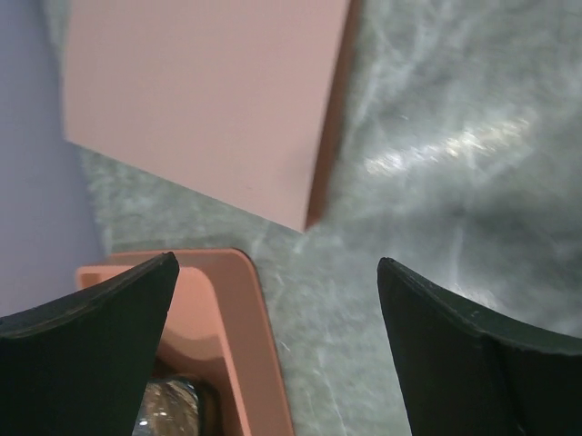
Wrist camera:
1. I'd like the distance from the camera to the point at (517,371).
0.06 m
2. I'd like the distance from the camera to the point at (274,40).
0.21 m
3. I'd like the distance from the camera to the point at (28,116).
0.41 m
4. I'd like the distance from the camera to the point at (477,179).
0.17 m
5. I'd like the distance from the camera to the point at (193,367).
0.31 m
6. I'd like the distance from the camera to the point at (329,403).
0.24 m
